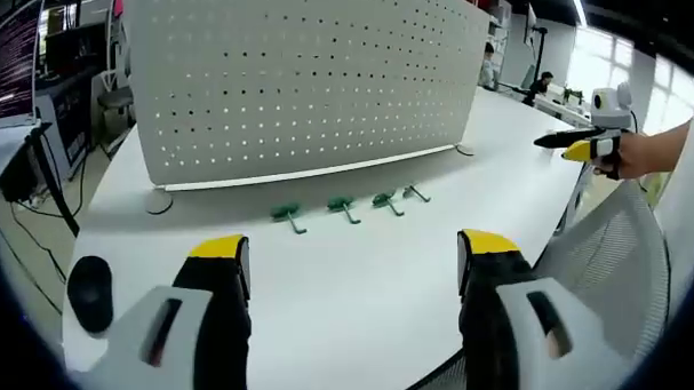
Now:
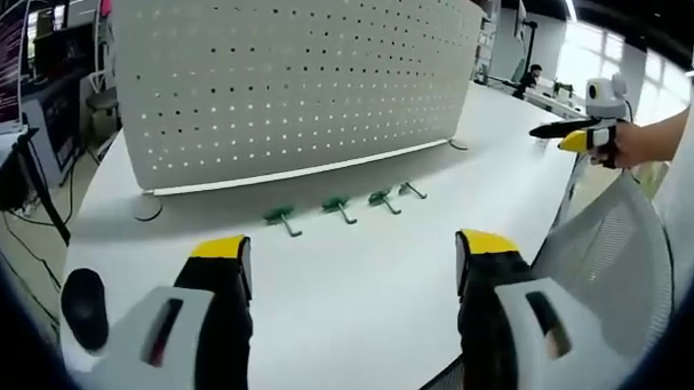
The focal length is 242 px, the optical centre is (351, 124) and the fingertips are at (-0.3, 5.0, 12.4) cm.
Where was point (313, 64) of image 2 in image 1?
[322, 69]
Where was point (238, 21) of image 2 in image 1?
[250, 26]
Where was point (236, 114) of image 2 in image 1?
[247, 116]
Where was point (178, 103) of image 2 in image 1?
[192, 103]
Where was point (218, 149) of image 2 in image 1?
[229, 148]
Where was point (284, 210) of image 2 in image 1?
[291, 209]
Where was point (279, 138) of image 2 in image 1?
[288, 140]
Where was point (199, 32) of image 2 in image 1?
[212, 37]
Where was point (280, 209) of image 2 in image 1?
[287, 208]
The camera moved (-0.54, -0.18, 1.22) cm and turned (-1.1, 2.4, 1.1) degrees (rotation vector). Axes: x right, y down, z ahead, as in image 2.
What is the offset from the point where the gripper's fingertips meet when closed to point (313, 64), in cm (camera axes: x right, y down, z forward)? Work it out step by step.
Same point in image 1: (322, 69)
Lens distortion: small
With the camera's turn undone = (322, 69) rotated by (1.1, -2.4, -1.1) degrees = (310, 64)
Disparity in x = 310 - 313 = -3 px, too small to triangulate
Depth by eye: about 33.7 cm
Right of the camera: about -5.4 cm
Down from the camera: about -8.6 cm
Offset = (right, down, depth) - fingertips = (-5.4, -8.6, 33.7) - (-0.3, 5.0, 12.4) = (-5.1, -13.6, 21.3) cm
Between the fingers? no
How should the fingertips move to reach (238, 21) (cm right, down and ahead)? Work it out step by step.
Same point in image 1: (250, 26)
Lens distortion: too large to triangulate
Depth by eye: about 25.5 cm
Right of the camera: about -13.9 cm
Down from the camera: about -12.7 cm
Offset = (right, down, depth) - fingertips = (-13.9, -12.7, 25.5) - (-0.3, 5.0, 12.4) = (-13.6, -17.7, 13.1) cm
Between the fingers? no
